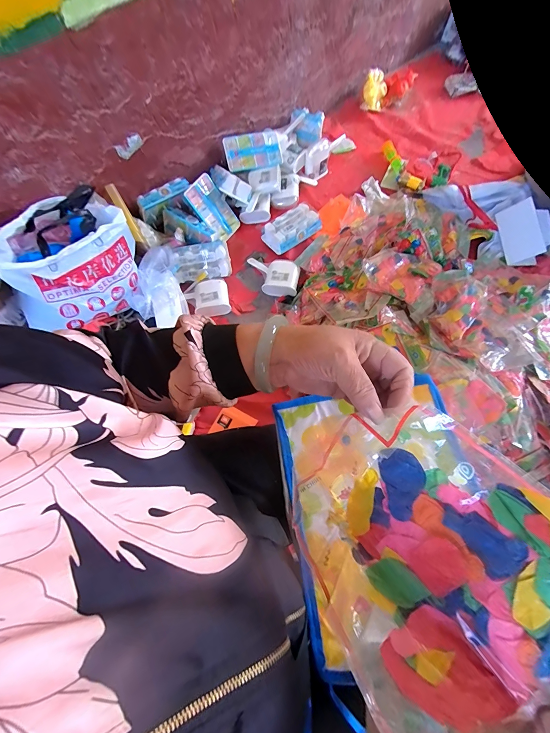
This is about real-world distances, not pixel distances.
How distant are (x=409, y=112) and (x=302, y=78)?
47.4cm

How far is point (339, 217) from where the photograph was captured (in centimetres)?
103.1

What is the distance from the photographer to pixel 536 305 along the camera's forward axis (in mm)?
838

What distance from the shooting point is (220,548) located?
208 millimetres

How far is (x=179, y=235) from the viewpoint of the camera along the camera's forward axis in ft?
3.05

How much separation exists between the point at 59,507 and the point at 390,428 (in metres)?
0.22

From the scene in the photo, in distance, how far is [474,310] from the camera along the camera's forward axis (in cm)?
77.2

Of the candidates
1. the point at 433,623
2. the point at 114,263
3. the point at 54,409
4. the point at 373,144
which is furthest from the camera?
the point at 373,144

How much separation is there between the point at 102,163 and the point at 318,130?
761 millimetres

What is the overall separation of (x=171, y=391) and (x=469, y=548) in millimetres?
256

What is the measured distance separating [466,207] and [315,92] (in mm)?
695

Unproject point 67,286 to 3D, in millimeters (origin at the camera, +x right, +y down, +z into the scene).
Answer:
(-446, -172, 664)

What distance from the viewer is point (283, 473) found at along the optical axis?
1.156 ft

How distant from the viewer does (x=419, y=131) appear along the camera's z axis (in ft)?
3.96

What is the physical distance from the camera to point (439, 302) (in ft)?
2.61

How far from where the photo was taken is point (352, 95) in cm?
127.8

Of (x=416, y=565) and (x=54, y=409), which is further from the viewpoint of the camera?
(x=416, y=565)

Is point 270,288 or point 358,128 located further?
point 358,128

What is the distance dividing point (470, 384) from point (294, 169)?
0.89 metres

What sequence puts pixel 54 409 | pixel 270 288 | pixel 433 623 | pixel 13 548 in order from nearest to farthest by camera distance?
pixel 13 548, pixel 54 409, pixel 433 623, pixel 270 288

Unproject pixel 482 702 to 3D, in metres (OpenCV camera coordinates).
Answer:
(0.115, 0.187, 0.172)

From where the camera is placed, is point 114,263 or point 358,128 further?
point 358,128

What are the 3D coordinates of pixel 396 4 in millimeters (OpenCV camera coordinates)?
(449, -1342, 1144)
